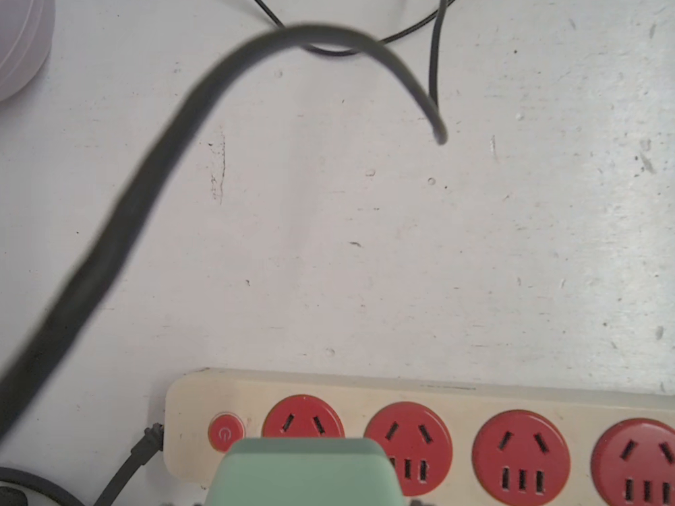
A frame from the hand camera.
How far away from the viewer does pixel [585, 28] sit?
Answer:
Its depth is about 9.3 inches.
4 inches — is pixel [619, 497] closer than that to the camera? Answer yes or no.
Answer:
No.
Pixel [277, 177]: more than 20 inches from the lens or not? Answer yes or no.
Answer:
No.
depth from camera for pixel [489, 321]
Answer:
That's 9.0 inches.
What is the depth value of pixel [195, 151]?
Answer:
It's roughly 9.4 inches from the lens.
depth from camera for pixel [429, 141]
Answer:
About 9.3 inches.
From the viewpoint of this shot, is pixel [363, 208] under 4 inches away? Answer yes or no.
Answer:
No.
